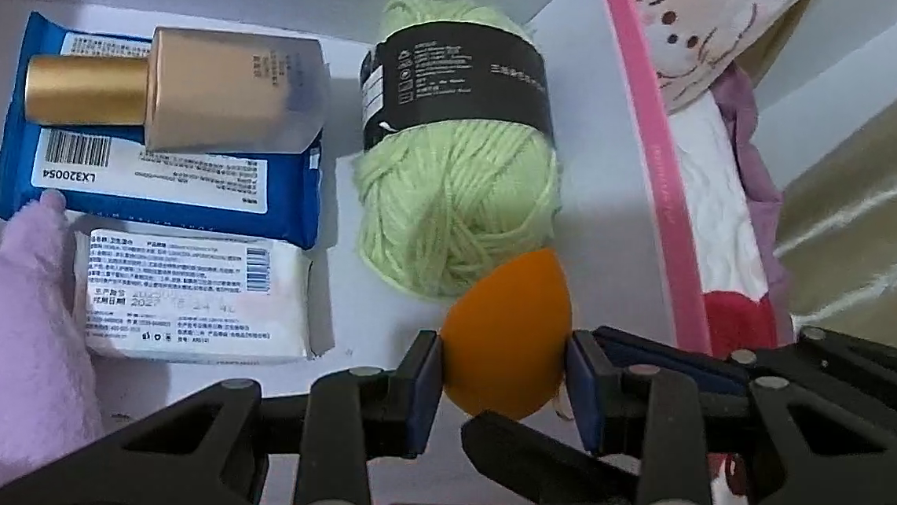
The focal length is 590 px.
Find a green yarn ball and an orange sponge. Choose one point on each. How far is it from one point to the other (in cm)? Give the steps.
Green yarn ball: at (458, 196), depth ≈ 19.5 cm
Orange sponge: at (505, 333), depth ≈ 14.2 cm
Offset across the image ≈ 4.0 cm
Depth offset = 19.5 - 14.2 = 5.3 cm
Total distance = √(offset across the image² + depth offset²) = √(4.0² + 5.3²) = 6.6 cm
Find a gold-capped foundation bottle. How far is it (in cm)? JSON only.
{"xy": [179, 97], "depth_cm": 16.9}
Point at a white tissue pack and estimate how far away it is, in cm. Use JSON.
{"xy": [195, 298], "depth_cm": 17.7}
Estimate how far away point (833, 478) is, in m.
0.063
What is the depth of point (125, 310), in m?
0.161
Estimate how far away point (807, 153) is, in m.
0.821
